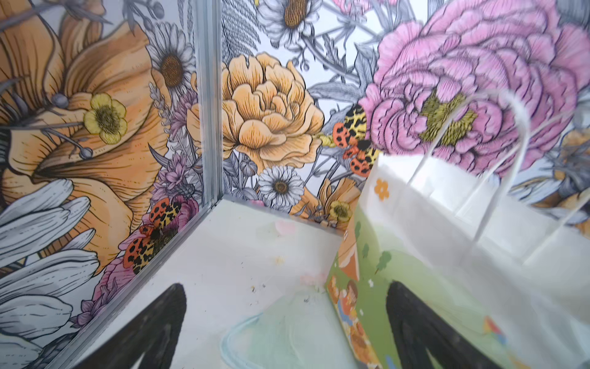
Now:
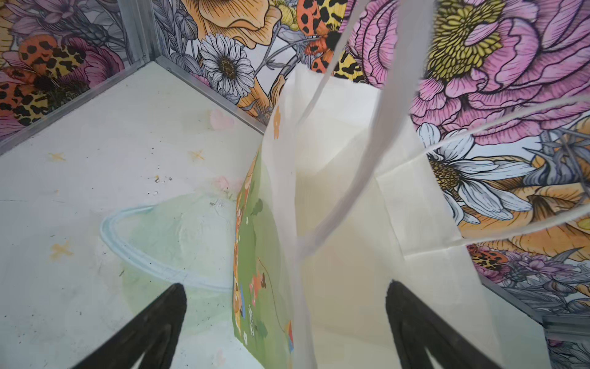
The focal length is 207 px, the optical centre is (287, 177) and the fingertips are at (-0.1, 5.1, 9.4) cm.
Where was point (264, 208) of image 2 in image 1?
[394, 255]
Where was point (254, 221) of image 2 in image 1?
[385, 274]
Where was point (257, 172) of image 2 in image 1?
[366, 236]
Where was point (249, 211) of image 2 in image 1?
[370, 272]
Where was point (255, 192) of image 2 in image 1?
[374, 251]
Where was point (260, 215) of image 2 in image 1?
[392, 263]
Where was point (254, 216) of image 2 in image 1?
[382, 271]
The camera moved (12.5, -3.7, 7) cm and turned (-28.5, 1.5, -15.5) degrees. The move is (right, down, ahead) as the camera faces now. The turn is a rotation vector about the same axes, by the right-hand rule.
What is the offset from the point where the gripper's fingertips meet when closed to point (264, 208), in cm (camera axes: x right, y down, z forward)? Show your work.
Match in image 1: (394, 255)
Lens distortion: small
With the camera's turn undone = (394, 255) rotated by (28.5, -1.5, 15.5) degrees = (370, 172)
Shift in x = 370 − 264 = 106 px
Pixels from centre = 370 − 287 = 83 px
Depth = (focal length × move right − pixels from centre × move ahead) / shift = (207 × 12.5 − 83 × 7) / 106 = (2587.5 − 581) / 106 = 2006.5 / 106 = 18.9 cm
Right of the camera ≈ -2.2 cm
Down from the camera ≈ 2.7 cm
From the fingertips = (right, down, depth) − fingertips = (-2.2, 2.7, 18.9) − (-0.1, 5.1, 9.4) = (-2.1, -2.4, 9.5) cm
Would closing now pinch that exact spot? no
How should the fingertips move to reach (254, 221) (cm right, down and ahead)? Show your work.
Match in image 1: (385, 274)
Lens distortion: small
With the camera's turn undone = (385, 274) rotated by (28.5, -1.5, 15.5) degrees = (355, 184)
Shift in x = 355 − 254 = 101 px
Pixels from centre = 355 − 287 = 68 px
Depth = (focal length × move right − pixels from centre × move ahead) / shift = (207 × 12.5 − 68 × 7) / 101 = (2587.5 − 476) / 101 = 2111.5 / 101 = 20.9 cm
Right of the camera ≈ -3.3 cm
Down from the camera ≈ 4.1 cm
From the fingertips = (right, down, depth) − fingertips = (-3.3, 4.1, 20.9) − (-0.1, 5.1, 9.4) = (-3.2, -1.0, 11.5) cm
Would closing now pinch that exact spot? no
